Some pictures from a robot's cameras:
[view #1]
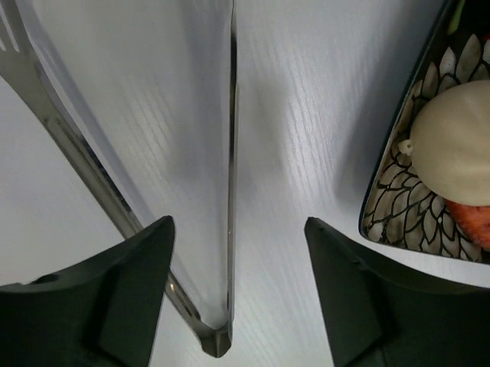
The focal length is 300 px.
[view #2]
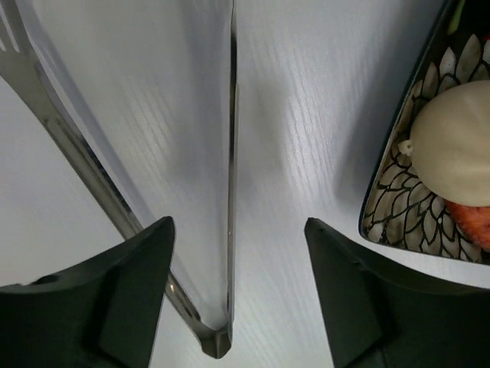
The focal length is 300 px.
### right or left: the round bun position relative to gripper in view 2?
right

